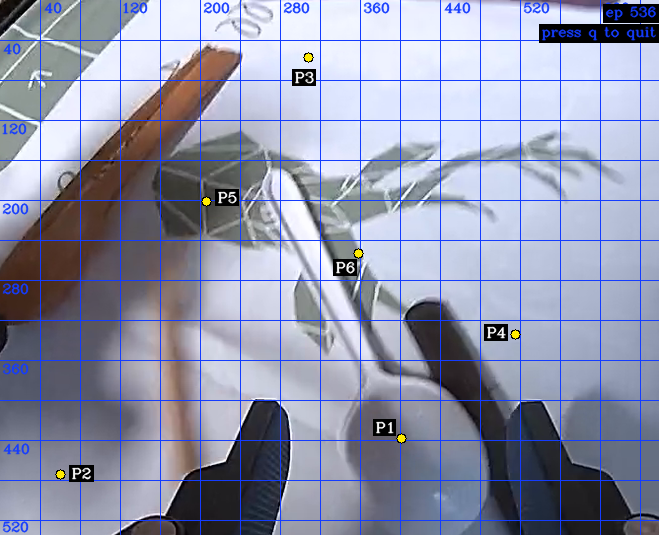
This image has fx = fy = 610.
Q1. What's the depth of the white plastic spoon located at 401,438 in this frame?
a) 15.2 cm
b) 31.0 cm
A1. a

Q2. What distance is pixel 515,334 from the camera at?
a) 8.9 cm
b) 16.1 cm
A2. b

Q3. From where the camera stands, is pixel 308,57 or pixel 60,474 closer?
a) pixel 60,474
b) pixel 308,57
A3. a

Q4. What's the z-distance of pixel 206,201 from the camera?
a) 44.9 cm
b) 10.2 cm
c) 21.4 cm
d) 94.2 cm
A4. c

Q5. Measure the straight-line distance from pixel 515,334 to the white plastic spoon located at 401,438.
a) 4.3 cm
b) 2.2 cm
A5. a

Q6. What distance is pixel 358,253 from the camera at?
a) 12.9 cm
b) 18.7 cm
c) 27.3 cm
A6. b

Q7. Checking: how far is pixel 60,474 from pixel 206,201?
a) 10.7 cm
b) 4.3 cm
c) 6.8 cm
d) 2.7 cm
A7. a

